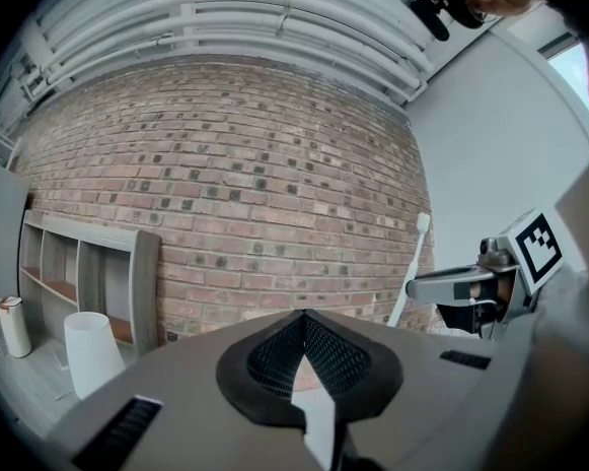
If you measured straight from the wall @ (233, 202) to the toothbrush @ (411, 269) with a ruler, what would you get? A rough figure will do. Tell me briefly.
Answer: 0.52 m
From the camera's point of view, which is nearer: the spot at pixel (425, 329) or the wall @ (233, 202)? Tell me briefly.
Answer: The nearer one is the wall @ (233, 202).
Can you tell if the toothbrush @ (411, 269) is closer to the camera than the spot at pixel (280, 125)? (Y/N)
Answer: Y.
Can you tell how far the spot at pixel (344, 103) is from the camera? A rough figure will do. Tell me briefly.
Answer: 0.74 m, roughly.
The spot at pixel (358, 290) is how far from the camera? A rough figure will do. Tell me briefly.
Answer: Depth: 0.58 m.
